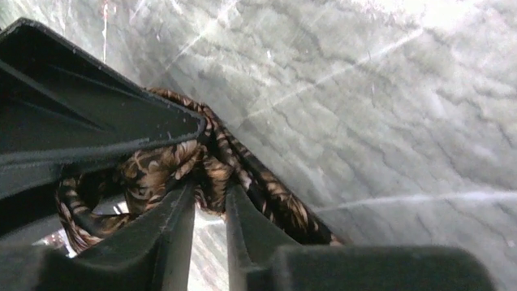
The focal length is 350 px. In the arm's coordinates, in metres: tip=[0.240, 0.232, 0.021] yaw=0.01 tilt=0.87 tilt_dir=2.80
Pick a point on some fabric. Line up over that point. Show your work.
Fabric: at (213, 159)
Where the gripper would land: (231, 173)
Error right in the picture ≈ 0.002 m
Error up in the picture ≈ 0.015 m
Picture right, in the arm's axes = (cos(yaw), sin(yaw)) = (cos(0.01), sin(0.01)) = (1.000, 0.010)
Picture up, in the arm's axes = (-sin(yaw), cos(yaw)) = (-0.010, 1.000)
Move = error right × picture right + error up × picture up = 0.002 × (1.000, 0.010) + 0.015 × (-0.010, 1.000) = (0.002, 0.015) m
New position = tip + move = (0.240, 0.232) + (0.002, 0.015) = (0.242, 0.247) m
Length of the move = √(0.002² + 0.015²) = 0.015 m
Lined up to begin with (within 0.02 m)? 0.015 < 0.02, so yes
